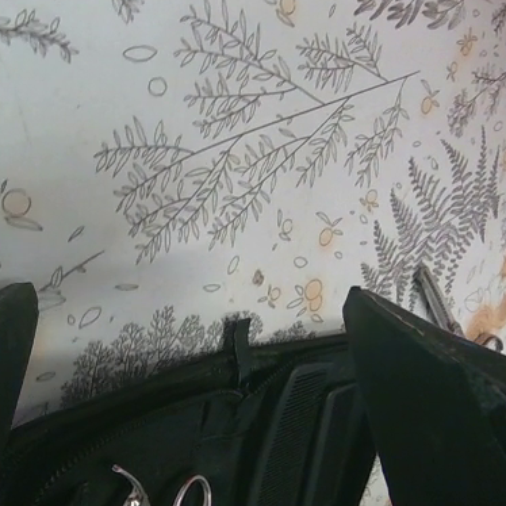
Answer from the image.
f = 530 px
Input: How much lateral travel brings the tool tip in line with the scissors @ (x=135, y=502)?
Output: Maybe 0.018 meters left.
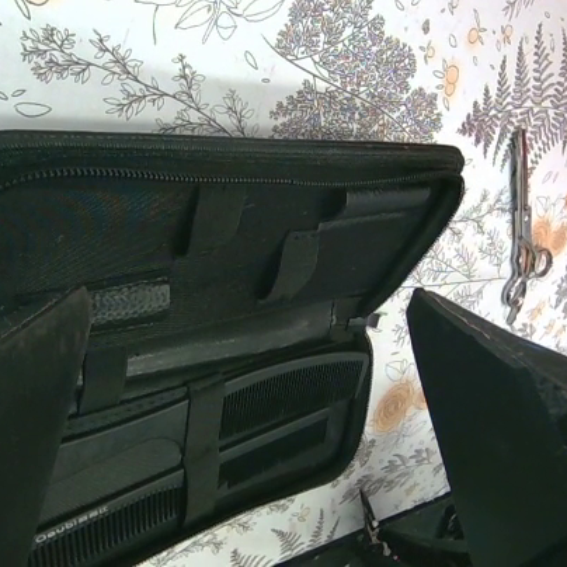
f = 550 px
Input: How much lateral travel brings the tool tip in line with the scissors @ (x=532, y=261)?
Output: Maybe 0.215 meters right.
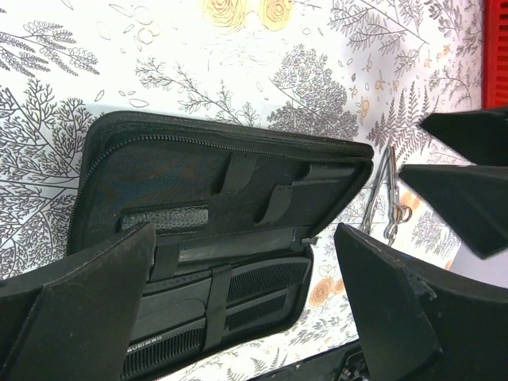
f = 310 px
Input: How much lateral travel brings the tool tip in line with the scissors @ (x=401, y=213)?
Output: Maybe 0.215 meters right.
